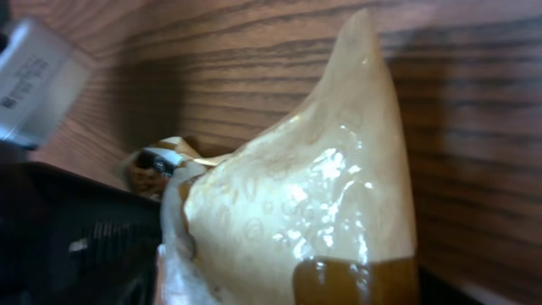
depth from camera for pixel [249, 19]
(1) 3.2 cm (2) 25.4 cm (3) 6.3 cm (4) 12.7 cm
(4)
Which lies at the greater depth: pixel [509, 115] or pixel [223, 45]?
(1) pixel [223, 45] (2) pixel [509, 115]
(1)
depth of pixel [102, 130]
(1) 23.0 cm (2) 42.1 cm
(1)
Distance of pixel [354, 139] from the lens?
(1) 3.4 cm (2) 1.8 cm (3) 0.9 cm (4) 6.8 cm
(4)
Which one is less deep in the scene, pixel [141, 83] or pixel [434, 216]?
(1) pixel [434, 216] (2) pixel [141, 83]
(1)
